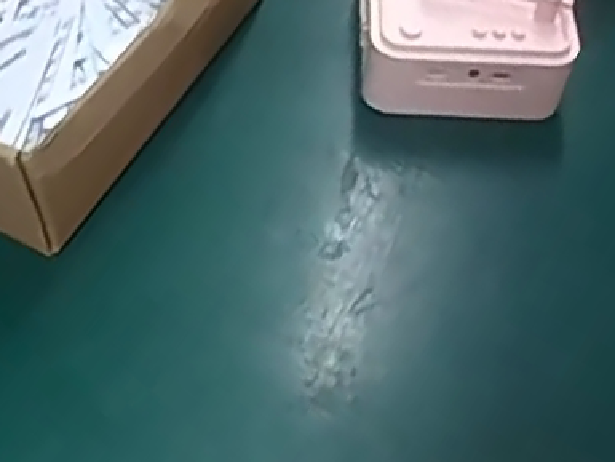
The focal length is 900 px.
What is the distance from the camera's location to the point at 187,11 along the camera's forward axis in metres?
0.415

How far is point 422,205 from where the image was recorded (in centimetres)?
43.1

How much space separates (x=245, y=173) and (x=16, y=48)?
0.133m

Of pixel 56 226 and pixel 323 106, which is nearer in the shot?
pixel 56 226

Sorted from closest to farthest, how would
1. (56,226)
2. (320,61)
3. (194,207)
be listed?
(56,226) → (194,207) → (320,61)

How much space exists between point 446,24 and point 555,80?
57 mm

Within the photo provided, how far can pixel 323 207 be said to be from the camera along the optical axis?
426mm

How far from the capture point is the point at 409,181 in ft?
1.424

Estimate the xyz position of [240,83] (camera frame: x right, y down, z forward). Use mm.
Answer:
(-36, -78, 474)

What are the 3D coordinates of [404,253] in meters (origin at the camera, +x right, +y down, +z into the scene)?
(0.043, 0.010, 0.413)

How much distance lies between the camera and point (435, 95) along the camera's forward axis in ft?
1.453

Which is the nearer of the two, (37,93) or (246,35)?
(37,93)

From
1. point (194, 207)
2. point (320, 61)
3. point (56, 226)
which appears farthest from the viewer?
point (320, 61)

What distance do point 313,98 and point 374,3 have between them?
5.5 centimetres

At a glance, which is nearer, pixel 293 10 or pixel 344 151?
pixel 344 151

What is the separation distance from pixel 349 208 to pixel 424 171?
4.4 centimetres

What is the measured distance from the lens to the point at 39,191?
0.364 metres

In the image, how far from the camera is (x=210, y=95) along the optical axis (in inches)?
18.67

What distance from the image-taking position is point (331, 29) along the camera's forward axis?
479mm

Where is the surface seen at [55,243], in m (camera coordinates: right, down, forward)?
(-0.113, 0.006, 0.393)

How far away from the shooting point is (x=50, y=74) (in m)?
0.431

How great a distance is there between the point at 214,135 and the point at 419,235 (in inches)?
4.55

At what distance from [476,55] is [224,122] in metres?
0.128
